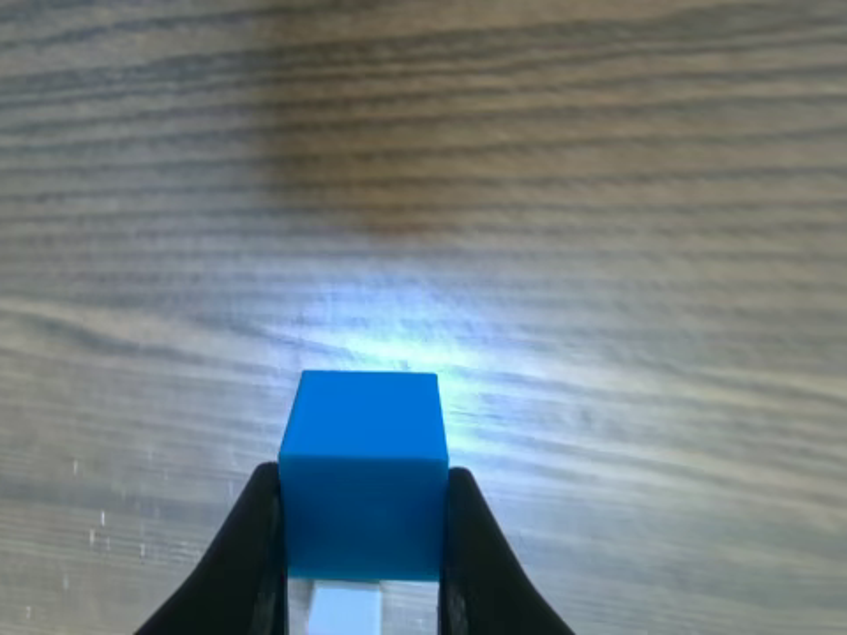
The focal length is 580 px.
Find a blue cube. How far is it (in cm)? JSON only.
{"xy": [362, 450], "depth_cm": 8.6}
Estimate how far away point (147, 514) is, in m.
0.22
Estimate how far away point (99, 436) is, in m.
0.21
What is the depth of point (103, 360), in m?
0.20
